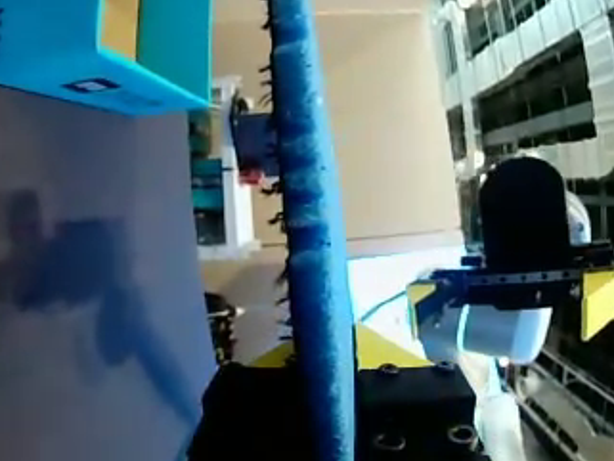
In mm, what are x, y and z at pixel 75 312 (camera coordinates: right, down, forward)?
(-285, 110, 436)

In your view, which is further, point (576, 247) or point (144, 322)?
point (144, 322)

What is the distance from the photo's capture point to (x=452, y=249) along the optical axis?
219.1cm

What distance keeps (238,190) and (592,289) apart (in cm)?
170.6

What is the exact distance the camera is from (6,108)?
308 mm

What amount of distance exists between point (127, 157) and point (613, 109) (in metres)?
5.468

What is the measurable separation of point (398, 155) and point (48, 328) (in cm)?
220.6

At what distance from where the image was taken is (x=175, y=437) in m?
0.673

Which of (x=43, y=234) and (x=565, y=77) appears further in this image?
(x=565, y=77)

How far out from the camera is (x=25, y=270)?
0.345 metres

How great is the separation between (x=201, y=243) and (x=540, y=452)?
7.237 m

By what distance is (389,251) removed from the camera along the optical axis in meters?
2.300

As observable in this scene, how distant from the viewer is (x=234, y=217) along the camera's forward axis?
5.689 feet

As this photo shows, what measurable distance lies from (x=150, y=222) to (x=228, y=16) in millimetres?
2229

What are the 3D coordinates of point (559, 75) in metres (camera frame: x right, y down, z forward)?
(3.905, -2.294, 5.036)

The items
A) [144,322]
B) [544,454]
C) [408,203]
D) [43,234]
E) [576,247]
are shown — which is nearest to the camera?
[576,247]

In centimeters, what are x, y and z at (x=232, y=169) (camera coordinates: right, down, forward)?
(-32.5, -25.9, 171.9)

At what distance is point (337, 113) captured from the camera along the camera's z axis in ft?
7.783

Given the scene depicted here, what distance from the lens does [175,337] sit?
30.07 inches

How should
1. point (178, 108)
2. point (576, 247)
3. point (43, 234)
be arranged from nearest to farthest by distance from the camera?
point (576, 247)
point (43, 234)
point (178, 108)

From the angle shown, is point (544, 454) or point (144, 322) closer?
point (144, 322)

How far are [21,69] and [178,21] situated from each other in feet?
1.273

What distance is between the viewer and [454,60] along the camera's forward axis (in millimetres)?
6987
